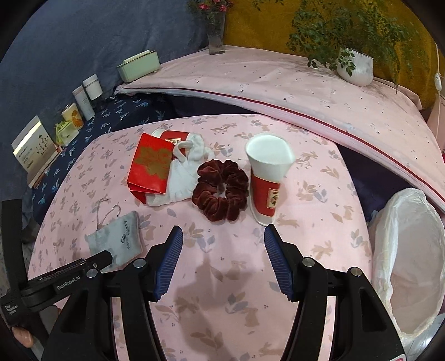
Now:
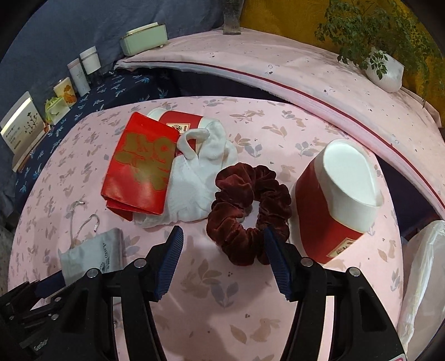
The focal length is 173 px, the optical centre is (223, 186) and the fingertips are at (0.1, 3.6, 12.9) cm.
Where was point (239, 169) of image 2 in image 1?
[212, 163]
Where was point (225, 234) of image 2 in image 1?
[203, 201]
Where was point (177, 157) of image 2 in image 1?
[173, 160]
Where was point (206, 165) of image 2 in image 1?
[193, 164]
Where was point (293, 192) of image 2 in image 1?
[249, 175]
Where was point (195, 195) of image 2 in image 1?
[186, 183]
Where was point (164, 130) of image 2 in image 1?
[164, 143]
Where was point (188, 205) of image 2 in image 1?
[182, 189]
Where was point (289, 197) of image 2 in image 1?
[245, 177]
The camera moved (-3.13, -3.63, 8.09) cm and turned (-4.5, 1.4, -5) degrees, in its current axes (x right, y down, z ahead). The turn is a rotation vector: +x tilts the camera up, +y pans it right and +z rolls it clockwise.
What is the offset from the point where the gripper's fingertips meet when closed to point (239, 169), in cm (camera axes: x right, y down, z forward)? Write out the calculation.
Same point in image 1: (212, 163)
Lens distortion: small
Without the rotation = (212, 163) rotated by (4.5, -1.4, 5) degrees = (210, 148)
Disparity in x = 210 − 239 = -29 px
Pixels from centre = 210 − 223 = -13 px
Depth = (focal length × move right − pixels from centre × move ahead) / disparity = (173 × (-3.13) − (-13) × 8.09) / (-29) = (-541.49 − (-105.17)) / (-29) = -436.32 / (-29) = 15.0 cm
Right of the camera = (x − centre x) × depth / focal length = (239 − 223) × 15.0 / 173 = 1.4 cm
Down from the camera = (y − centre y) × depth / focal length = (169 − 186) × 15.0 / 173 = -1.5 cm
From the fingertips = (right, down, depth) − fingertips = (1.4, -1.5, 15.0) − (0.1, 3.6, 12.9) = (1.3, -5.1, 2.1) cm
Between the fingers? no
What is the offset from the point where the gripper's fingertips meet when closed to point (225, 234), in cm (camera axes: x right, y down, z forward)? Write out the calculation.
Same point in image 1: (203, 201)
Lens distortion: small
Without the rotation = (203, 201) rotated by (4.5, -1.4, 5) degrees = (198, 185)
Disparity in y = 185 − 234 = -49 px
Pixels from centre = 185 − 186 = -1 px
Depth = (focal length × move down − pixels from centre × move ahead) / disparity = (173 × (-3.63) − (-1) × 8.09) / (-49) = (-627.99 − (-8.09)) / (-49) = -619.9 / (-49) = 12.7 cm
Right of the camera = (x − centre x) × depth / focal length = (225 − 223) × 12.7 / 173 = 0.1 cm
Down from the camera = (y − centre y) × depth / focal length = (234 − 186) × 12.7 / 173 = 3.5 cm
From the fingertips = (right, down, depth) − fingertips = (0.1, 3.5, 12.7) − (0.1, 3.6, 12.9) = (0.0, -0.1, -0.2) cm
Between the fingers? yes
